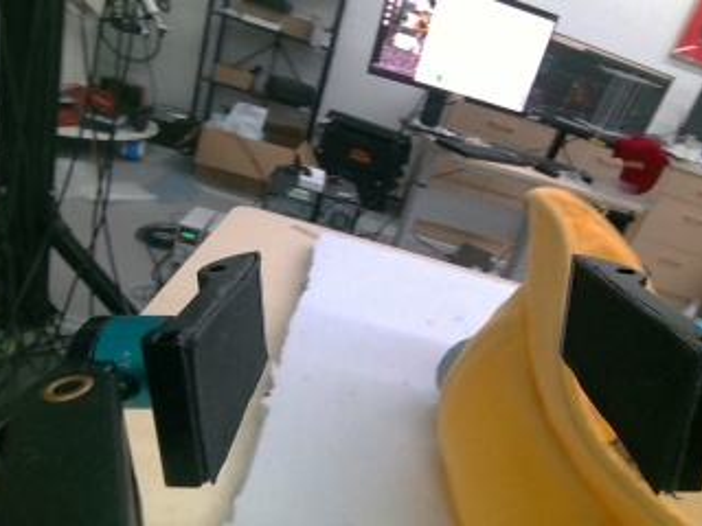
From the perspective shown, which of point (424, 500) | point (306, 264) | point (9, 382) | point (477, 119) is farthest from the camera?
point (477, 119)

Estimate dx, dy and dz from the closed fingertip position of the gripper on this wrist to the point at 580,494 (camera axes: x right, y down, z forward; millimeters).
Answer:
(55, 62, 26)

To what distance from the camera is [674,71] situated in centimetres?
301.0

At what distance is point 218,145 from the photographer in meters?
2.43

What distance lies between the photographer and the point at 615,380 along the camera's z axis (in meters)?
0.09

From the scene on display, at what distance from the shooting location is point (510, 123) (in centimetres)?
252.4

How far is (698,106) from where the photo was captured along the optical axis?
9.499 ft

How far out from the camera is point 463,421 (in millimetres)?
200

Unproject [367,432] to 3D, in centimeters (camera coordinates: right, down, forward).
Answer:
(0.8, 8.5, 23.7)

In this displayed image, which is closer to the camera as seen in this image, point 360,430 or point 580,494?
point 580,494

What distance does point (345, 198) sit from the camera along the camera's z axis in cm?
176.9

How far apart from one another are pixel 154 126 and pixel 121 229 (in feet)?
3.79

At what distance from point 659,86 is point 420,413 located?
77.59 inches

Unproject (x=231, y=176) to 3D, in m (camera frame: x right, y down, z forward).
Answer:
(-0.615, -0.448, 2.485)

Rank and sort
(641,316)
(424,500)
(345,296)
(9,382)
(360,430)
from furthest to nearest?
1. (9,382)
2. (345,296)
3. (360,430)
4. (424,500)
5. (641,316)

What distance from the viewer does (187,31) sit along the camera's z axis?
279.5cm

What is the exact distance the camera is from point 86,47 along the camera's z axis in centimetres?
249.9

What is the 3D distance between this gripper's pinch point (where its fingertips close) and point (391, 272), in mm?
325

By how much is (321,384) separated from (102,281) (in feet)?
3.54

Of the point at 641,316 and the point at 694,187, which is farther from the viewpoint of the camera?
the point at 694,187

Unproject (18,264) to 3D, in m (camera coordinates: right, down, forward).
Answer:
(-0.703, 0.002, 1.029)

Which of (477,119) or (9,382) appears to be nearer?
(9,382)

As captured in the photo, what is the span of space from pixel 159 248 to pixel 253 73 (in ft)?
5.17

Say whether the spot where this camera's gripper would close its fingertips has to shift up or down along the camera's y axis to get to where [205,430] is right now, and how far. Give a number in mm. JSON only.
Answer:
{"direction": "down", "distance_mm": 18}

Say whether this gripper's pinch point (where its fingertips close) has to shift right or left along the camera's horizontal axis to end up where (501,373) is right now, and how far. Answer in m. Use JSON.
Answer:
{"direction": "right", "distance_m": 0.045}

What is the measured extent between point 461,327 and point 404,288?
63mm

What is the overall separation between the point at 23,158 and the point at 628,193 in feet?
5.95
